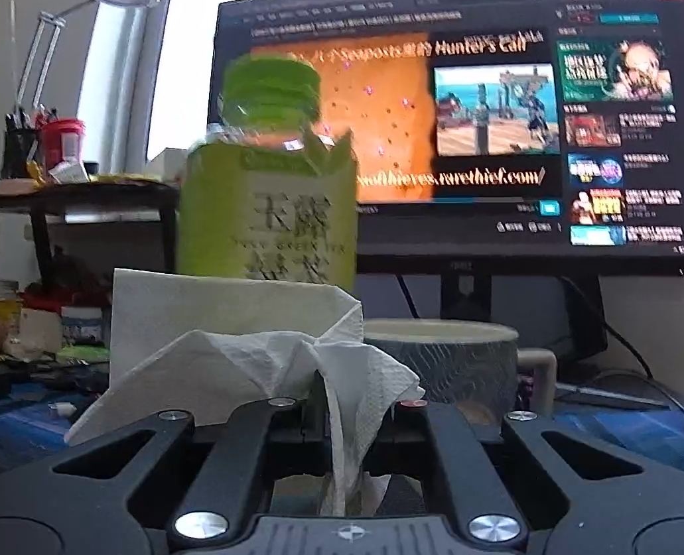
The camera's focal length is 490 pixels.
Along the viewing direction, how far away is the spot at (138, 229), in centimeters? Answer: Looks like 73.8 centimeters.
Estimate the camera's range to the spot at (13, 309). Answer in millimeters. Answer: Close to 574 millimeters.
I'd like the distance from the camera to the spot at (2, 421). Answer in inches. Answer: Roughly 11.6 inches.
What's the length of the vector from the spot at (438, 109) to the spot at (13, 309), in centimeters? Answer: They're about 60.2 centimeters apart.
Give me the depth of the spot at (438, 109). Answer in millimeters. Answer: The spot at (438, 109) sits about 493 millimeters away.
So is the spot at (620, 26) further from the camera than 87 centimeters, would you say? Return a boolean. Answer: False
